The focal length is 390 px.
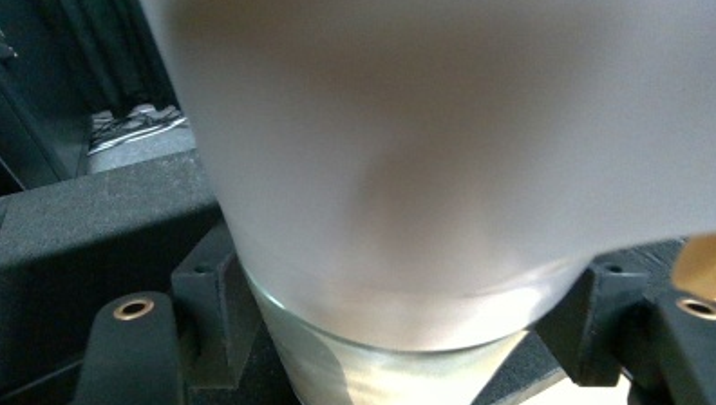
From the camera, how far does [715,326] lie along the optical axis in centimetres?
6.3

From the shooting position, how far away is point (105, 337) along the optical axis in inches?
2.33

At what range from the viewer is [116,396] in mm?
50

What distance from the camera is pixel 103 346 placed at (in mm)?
58

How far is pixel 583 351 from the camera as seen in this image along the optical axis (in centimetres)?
7.8

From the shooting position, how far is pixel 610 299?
74mm

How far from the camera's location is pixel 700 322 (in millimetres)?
63

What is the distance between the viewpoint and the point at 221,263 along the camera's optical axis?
0.248 feet

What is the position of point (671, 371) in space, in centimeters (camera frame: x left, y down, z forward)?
(-4.7, 2.6, 5.9)

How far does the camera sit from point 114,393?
50 millimetres

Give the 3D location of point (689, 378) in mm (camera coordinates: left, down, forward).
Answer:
(-46, 25, 55)
